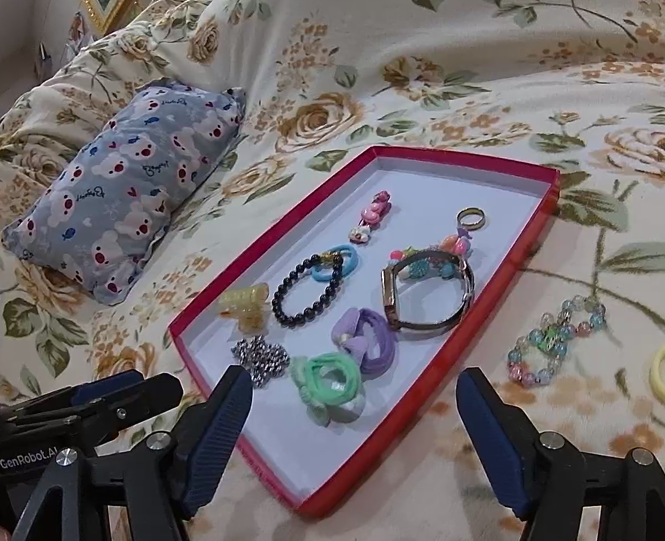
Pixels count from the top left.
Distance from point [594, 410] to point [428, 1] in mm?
around 579 mm
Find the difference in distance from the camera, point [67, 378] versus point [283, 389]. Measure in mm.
around 194 mm
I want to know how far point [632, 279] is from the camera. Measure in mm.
around 156 mm
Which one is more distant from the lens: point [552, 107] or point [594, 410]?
point [552, 107]
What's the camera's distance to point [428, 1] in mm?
around 416 mm
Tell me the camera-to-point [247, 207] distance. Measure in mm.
around 518 mm
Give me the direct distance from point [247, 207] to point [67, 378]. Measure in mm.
around 408 mm
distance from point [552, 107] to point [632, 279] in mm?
around 285 mm
